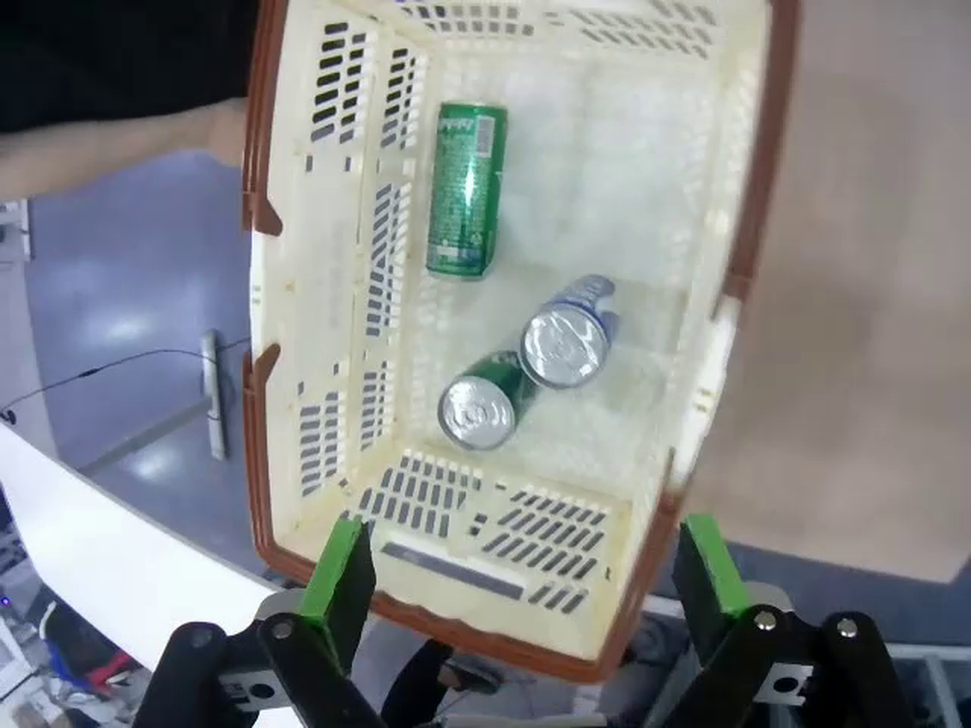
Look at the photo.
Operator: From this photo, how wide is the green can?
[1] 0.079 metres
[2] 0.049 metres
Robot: [2]
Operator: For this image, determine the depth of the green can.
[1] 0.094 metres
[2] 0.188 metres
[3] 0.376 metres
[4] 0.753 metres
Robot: [3]
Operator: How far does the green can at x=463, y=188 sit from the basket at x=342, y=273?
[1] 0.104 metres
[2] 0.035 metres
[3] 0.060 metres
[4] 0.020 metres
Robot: [1]
